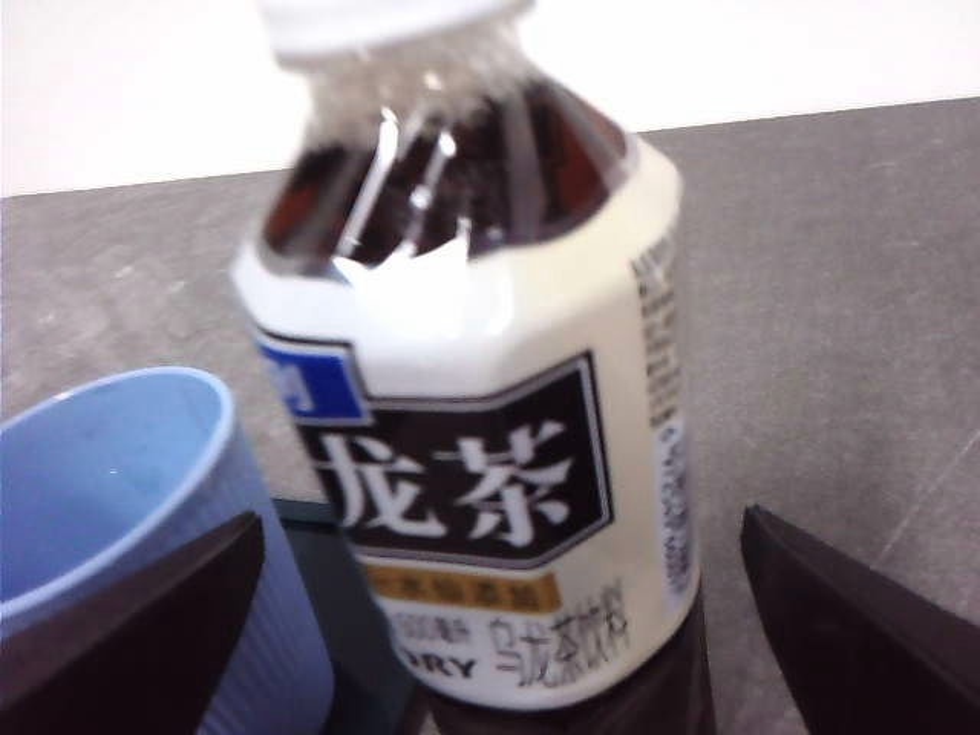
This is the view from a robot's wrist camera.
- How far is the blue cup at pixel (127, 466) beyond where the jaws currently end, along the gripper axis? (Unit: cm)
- 7.4 centimetres
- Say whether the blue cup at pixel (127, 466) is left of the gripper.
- yes
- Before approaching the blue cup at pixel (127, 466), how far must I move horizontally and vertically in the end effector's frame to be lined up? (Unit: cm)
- left by 11.0 centimetres, down by 2.9 centimetres
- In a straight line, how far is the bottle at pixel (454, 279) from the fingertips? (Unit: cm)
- 6.5 centimetres
